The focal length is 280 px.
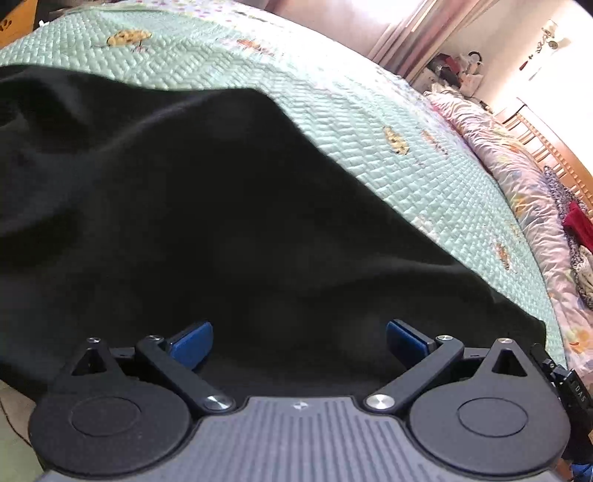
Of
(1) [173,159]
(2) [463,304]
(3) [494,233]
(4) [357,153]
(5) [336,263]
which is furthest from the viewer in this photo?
(3) [494,233]

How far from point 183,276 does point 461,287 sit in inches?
11.87

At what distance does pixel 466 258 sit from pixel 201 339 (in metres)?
0.424

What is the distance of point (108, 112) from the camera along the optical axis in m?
0.166

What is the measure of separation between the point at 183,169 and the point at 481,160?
136.4 centimetres

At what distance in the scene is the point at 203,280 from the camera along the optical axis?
16.8 cm

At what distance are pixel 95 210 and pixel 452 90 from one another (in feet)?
8.129

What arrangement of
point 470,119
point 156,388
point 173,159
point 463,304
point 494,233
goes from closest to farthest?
point 156,388, point 173,159, point 463,304, point 494,233, point 470,119

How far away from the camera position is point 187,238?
172 millimetres

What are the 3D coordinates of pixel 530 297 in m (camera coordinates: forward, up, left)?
(0.510, -0.101, -0.577)

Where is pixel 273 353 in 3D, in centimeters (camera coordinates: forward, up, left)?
(17.2, -6.2, 1.7)

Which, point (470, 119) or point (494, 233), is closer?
point (494, 233)

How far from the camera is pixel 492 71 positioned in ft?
5.383

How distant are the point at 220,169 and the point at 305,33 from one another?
1.227m

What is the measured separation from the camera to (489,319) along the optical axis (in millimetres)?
306

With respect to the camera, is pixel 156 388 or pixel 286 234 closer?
pixel 156 388

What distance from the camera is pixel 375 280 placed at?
0.788 feet

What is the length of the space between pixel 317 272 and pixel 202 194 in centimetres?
10.3

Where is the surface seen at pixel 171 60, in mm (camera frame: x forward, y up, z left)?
(336, 321, 209)

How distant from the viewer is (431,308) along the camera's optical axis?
10.36 inches

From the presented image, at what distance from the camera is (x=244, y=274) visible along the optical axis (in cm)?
18.2

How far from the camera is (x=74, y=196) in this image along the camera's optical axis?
0.138 m
